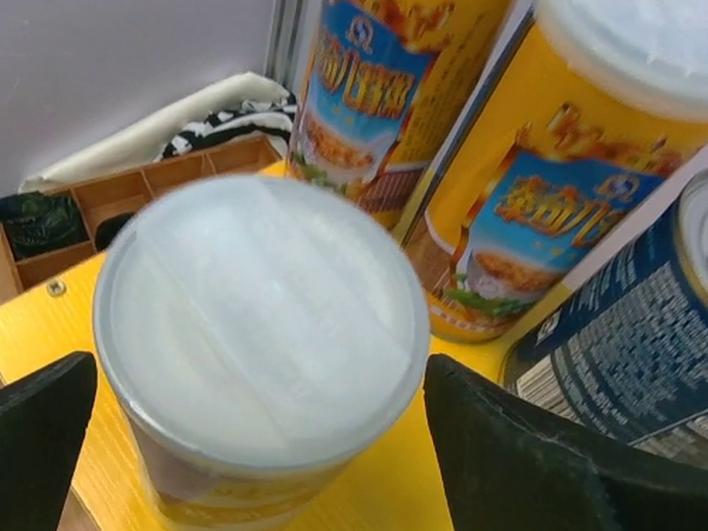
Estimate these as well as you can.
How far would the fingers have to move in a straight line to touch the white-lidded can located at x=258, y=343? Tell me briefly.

From the fingertips, the distance to the white-lidded can located at x=258, y=343 comes to 4.6 cm.

